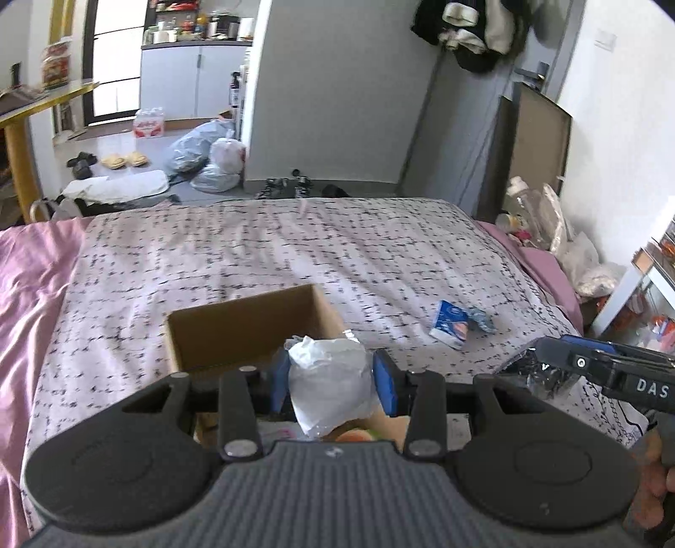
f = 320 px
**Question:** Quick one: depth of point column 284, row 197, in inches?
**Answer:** That's 56.7 inches.

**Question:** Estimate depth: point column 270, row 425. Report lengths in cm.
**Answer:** 22.6 centimetres from the camera.

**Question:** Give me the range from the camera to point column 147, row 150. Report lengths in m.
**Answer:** That's 1.738 metres.

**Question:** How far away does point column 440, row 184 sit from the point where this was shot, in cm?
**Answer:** Approximately 151.1 centimetres.

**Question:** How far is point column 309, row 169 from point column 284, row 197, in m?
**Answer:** 0.268 metres or so.

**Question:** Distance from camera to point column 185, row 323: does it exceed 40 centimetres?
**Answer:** No.

